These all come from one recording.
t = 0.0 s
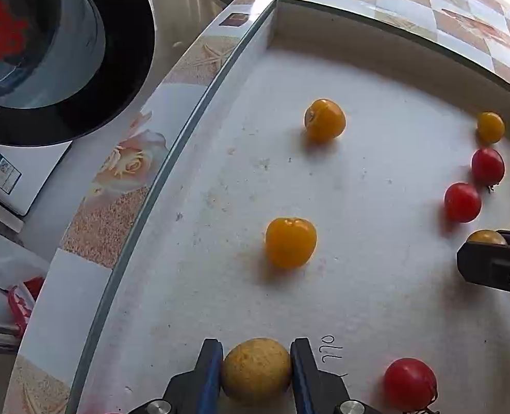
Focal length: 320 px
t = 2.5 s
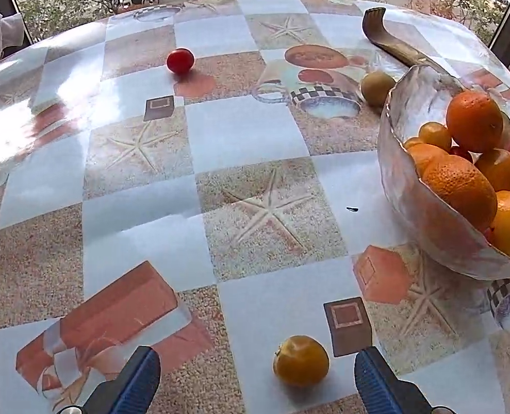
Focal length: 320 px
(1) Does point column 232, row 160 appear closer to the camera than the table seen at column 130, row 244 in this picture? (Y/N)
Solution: N
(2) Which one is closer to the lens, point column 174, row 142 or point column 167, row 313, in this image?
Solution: point column 167, row 313
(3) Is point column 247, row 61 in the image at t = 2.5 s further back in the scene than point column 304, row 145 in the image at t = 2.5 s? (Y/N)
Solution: Y
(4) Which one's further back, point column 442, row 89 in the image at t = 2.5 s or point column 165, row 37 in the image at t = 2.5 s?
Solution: point column 165, row 37 in the image at t = 2.5 s
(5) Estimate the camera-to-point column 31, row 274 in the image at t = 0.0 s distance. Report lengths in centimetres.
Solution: 56.7 cm
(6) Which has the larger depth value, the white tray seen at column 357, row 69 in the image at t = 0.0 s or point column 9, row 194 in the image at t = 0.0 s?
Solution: point column 9, row 194 in the image at t = 0.0 s
